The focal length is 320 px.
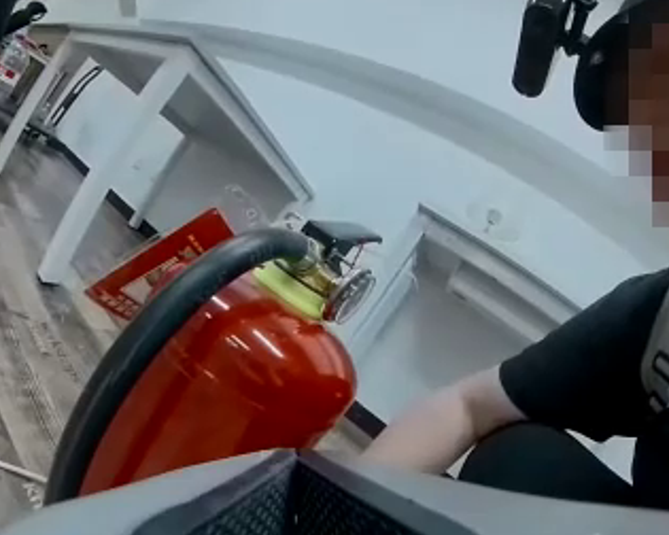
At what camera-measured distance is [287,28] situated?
1694 millimetres

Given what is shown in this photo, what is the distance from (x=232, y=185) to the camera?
5.441 ft

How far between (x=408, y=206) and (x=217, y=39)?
1.88 m

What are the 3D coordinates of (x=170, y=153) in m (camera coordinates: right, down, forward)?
(-1.015, -0.744, 1.830)

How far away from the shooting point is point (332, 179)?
1541 millimetres

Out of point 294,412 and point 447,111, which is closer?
point 294,412

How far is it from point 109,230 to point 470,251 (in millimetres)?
1610

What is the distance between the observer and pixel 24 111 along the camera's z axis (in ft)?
3.04

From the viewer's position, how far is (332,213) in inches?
59.11

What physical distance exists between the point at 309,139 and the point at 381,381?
1.23 metres

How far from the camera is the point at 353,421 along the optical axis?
1.26 metres

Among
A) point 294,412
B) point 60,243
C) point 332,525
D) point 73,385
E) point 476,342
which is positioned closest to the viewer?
point 332,525

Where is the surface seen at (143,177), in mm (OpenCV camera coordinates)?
(-1250, -628, 1880)

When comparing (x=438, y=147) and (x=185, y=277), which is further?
(x=438, y=147)

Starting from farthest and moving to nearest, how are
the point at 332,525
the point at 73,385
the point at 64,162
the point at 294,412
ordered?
the point at 64,162
the point at 73,385
the point at 294,412
the point at 332,525

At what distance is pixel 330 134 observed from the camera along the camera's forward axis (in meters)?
1.60

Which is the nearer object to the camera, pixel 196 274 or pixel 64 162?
pixel 196 274

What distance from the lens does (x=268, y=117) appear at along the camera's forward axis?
1720 millimetres

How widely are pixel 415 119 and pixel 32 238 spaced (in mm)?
1656

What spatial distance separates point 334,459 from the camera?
95 millimetres

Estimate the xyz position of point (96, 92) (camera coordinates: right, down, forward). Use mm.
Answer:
(-2132, -1696, 2316)

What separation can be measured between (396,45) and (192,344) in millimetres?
1844

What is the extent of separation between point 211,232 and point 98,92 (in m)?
3.35
